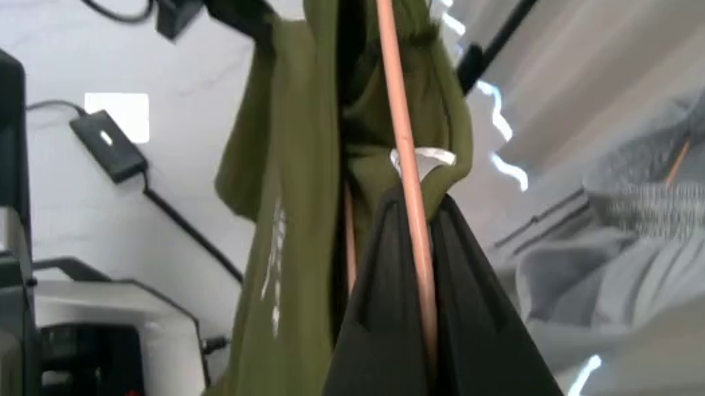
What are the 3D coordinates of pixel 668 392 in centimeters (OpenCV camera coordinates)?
(78.9, 48.7, 101.3)

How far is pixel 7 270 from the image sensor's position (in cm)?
45.4

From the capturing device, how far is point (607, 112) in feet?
3.83

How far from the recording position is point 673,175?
1.417 feet

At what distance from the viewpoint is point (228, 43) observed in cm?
152.0

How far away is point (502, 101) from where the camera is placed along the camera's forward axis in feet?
5.24

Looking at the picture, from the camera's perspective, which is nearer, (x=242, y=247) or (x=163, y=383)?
(x=163, y=383)

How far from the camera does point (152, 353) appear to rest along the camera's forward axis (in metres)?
0.82

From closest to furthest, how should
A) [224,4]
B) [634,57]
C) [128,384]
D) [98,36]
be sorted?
[224,4] → [128,384] → [634,57] → [98,36]

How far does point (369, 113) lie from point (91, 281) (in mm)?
884

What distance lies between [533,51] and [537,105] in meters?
0.18

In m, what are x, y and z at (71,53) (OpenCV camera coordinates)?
(-0.823, -0.426, 1.325)

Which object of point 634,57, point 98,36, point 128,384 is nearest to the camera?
point 128,384

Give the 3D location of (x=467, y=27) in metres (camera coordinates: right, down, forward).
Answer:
(0.470, -0.689, 1.741)

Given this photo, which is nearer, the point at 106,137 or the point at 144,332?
the point at 144,332

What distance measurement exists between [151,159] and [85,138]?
164mm

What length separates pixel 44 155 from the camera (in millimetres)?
1173

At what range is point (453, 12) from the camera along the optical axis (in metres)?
1.84

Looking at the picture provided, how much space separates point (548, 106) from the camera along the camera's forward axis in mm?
1378

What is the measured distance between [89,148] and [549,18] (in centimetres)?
140.0

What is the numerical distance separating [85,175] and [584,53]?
1426 mm

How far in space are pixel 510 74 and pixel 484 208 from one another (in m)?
0.50

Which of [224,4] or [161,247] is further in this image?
[161,247]
